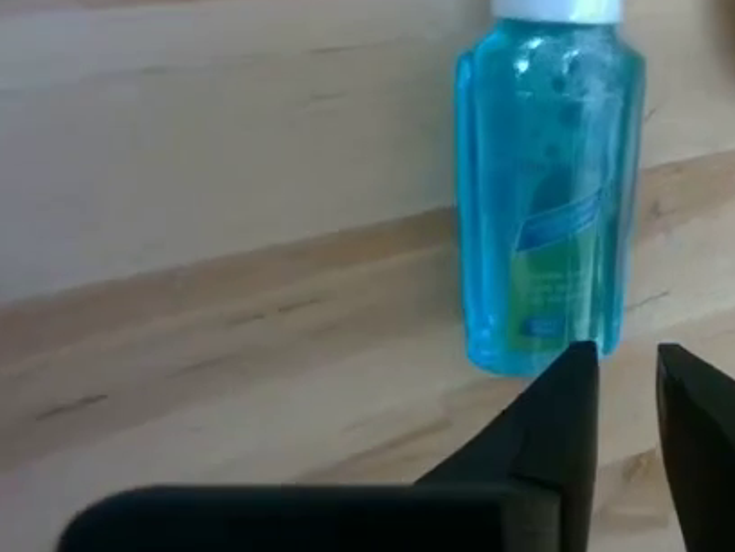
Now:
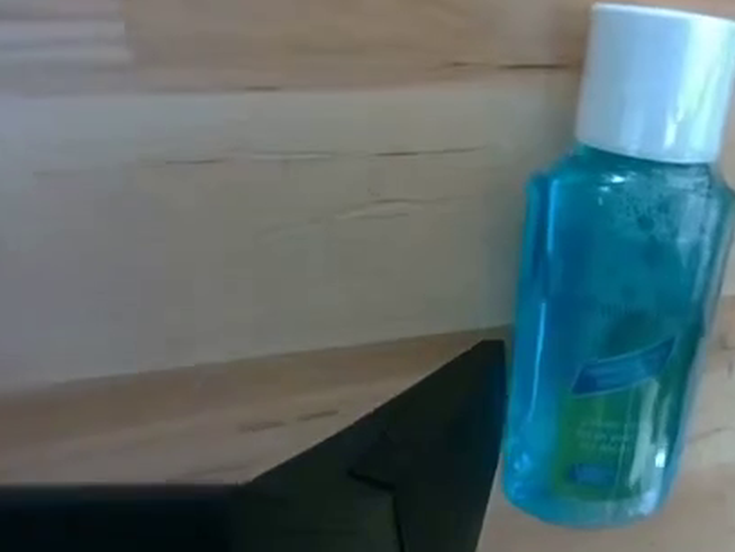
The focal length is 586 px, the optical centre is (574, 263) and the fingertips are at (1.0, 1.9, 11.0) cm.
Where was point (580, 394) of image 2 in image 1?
[523, 250]
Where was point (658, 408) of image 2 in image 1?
[595, 258]
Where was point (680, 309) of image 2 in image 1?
[600, 162]
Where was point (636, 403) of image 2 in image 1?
[574, 253]
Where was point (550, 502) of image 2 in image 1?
[511, 358]
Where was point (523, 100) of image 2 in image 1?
out of view
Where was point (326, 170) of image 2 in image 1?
[269, 70]
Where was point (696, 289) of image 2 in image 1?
[612, 143]
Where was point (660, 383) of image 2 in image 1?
[593, 233]
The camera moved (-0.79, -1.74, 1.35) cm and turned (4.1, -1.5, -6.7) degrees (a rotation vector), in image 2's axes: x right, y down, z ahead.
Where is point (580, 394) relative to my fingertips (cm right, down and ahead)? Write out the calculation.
In image 1: (523, 250)
Lens distortion: small
Without the rotation = (523, 250) rotated by (-4.1, 1.5, 6.7) degrees = (538, 287)
Disparity in y = 287 - 394 = -107 px
Pixels from centre = 287 - 263 = 24 px
Depth = (focal length · move down - pixels from centre · move ahead) / disparity = (586 · (-1.74) - 24 · 1.35) / (-107) = (-1019.64 - 32.4) / (-107) = -1052.04 / (-107) = 9.8 cm
Right of the camera = (x - centre x) · depth / focal length = (580 - 574) · 9.8 / 586 = 0.1 cm
Down from the camera = (y - centre y) · depth / focal length = (394 - 263) · 9.8 / 586 = 2.2 cm
From the fingertips = (right, down, depth) - fingertips = (0.1, 2.2, 9.8) - (1.0, 1.9, 11.0) = (-0.9, 0.3, -1.2) cm
If I closed now, would that point be between the fingertips? yes
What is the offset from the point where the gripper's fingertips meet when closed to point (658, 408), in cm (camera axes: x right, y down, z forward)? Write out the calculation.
In image 1: (595, 258)
Lens distortion: small
Without the rotation = (595, 258) rotated by (-4.1, 1.5, 6.7) degrees = (608, 303)
Disparity in y = 303 - 408 = -105 px
Pixels from centre = 303 - 263 = 40 px
Depth = (focal length · move down - pixels from centre · move ahead) / disparity = (586 · (-1.74) - 40 · 1.35) / (-105) = (-1019.64 - 54) / (-105) = -1073.64 / (-105) = 10.2 cm
Right of the camera = (x - centre x) · depth / focal length = (658 - 574) · 10.2 / 586 = 1.5 cm
Down from the camera = (y - centre y) · depth / focal length = (408 - 263) · 10.2 / 586 = 2.5 cm
From the fingertips = (right, down, depth) - fingertips = (1.5, 2.5, 10.2) - (1.0, 1.9, 11.0) = (0.5, 0.6, -0.8) cm
If I closed now, would that point be between the fingertips? yes
